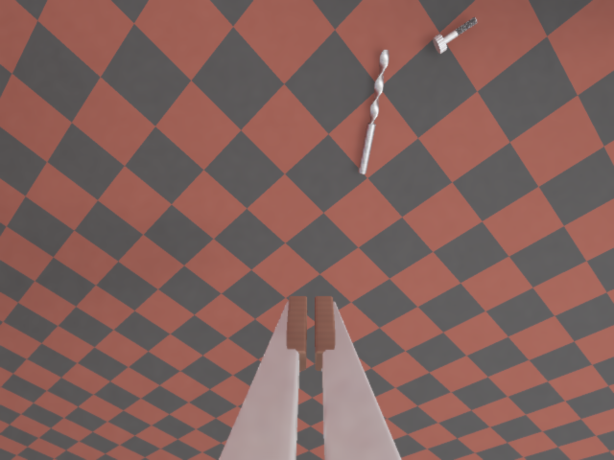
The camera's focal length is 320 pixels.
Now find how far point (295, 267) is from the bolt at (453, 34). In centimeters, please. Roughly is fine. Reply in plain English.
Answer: 15cm
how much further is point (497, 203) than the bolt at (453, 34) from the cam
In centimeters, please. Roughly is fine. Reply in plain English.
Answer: Point (497, 203) is 4cm farther back.
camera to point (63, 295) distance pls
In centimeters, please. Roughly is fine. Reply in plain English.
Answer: 24cm from the camera.
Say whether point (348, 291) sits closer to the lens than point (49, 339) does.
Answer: Yes.
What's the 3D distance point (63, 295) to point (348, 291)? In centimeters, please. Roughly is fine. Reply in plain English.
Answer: About 21cm, straight-line.
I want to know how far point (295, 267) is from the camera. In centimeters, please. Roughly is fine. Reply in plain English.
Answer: It's roughly 21cm from the lens.
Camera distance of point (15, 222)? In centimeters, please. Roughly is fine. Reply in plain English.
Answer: Roughly 21cm from the viewpoint.
